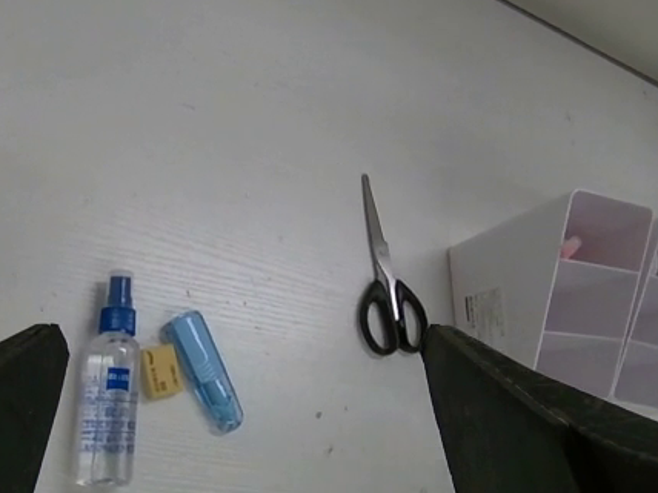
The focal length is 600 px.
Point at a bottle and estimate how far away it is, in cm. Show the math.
Position in the image: (111, 393)
Opposite edges: (102, 484), (118, 271)
Span in pixels = √((118 − 102)² + (484 − 271)²) = 214 px
True span ≈ 12.8 cm
Distance from the camera = focal length × true span / span in pixels = 600 × 12.8 / 214 = 35.9 cm
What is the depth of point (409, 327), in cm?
49.7
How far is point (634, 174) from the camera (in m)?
0.709
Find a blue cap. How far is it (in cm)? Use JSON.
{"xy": [117, 317], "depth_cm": 37.2}
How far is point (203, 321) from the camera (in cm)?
40.8
